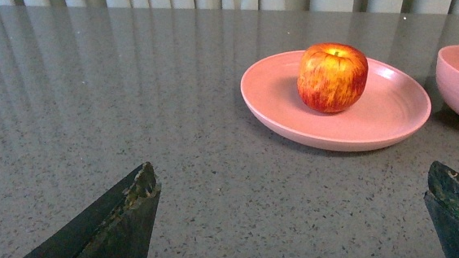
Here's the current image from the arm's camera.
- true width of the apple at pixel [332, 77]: 66 mm.
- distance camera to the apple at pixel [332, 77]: 302 mm.
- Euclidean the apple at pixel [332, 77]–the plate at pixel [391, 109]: 92 mm.
